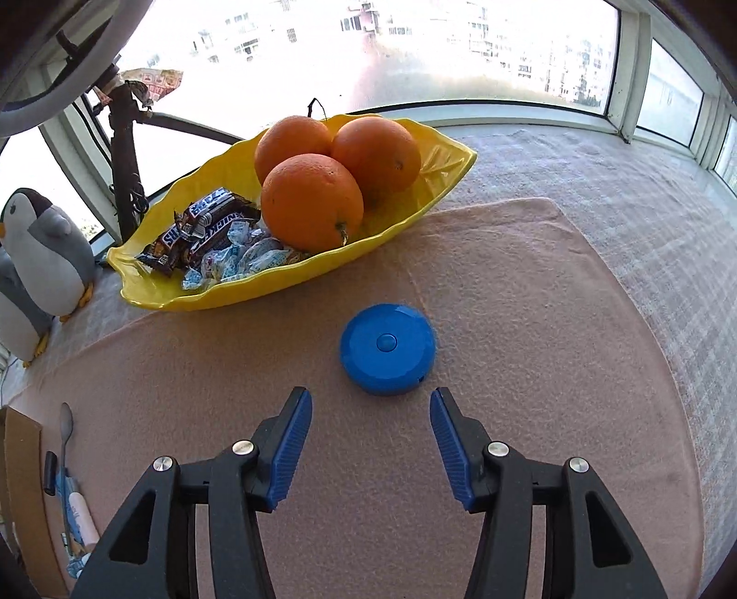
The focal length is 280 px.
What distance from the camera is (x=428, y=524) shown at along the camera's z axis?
10.9cm

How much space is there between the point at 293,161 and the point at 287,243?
0.176 ft

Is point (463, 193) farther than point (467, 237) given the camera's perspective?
Yes

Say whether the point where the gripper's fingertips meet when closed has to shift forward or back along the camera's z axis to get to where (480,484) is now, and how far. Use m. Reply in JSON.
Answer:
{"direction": "back", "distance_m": 0.064}

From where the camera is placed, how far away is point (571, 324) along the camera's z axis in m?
0.149

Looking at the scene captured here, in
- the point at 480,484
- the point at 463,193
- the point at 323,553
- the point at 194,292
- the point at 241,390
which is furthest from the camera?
the point at 463,193

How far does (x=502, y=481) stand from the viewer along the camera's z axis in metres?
0.061

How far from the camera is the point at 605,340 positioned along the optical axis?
0.458 feet

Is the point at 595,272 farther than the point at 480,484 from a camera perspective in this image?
Yes

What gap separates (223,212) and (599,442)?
0.323 metres

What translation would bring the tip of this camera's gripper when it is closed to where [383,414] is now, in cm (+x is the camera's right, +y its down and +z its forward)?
(0.6, 1.2, 1.2)

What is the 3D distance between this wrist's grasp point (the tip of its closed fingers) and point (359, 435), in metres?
0.024

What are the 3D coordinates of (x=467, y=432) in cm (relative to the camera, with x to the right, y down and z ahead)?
(3.2, 3.6, 8.4)

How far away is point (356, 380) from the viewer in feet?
0.468

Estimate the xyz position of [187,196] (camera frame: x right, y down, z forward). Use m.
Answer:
(-0.184, -0.126, 0.224)

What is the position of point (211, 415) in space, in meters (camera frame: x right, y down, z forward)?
(-0.099, 0.059, 0.150)

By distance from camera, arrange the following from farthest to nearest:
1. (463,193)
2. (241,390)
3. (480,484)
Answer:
1. (463,193)
2. (241,390)
3. (480,484)

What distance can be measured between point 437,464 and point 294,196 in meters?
0.166

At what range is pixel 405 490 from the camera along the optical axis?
0.120 m

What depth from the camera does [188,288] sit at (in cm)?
17.4

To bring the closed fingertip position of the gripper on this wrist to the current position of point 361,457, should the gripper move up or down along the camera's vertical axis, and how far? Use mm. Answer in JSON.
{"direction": "down", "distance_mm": 32}

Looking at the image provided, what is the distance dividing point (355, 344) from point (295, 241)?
7.5 cm

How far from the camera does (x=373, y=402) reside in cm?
14.5

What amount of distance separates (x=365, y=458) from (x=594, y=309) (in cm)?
17.6

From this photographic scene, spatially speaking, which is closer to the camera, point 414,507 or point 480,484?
point 480,484

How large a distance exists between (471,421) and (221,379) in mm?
149

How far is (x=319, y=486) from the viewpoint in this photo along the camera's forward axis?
0.412 feet
